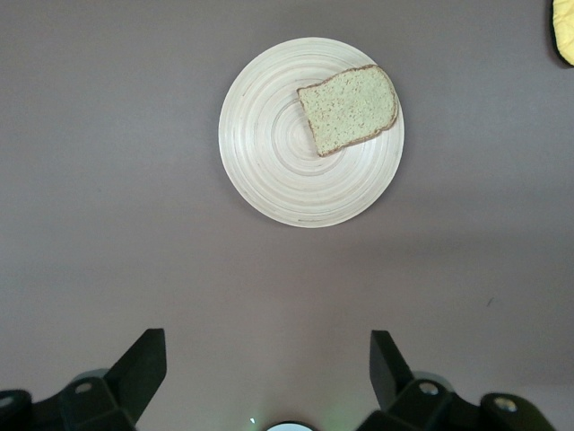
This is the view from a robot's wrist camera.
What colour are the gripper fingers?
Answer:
Black
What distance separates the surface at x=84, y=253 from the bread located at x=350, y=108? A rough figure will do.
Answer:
roughly 56 cm
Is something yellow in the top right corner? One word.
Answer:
Yes
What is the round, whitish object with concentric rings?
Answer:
A plate
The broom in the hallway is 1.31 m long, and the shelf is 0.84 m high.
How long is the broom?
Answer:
1.31 m
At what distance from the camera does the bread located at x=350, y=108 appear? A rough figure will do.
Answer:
roughly 56 cm
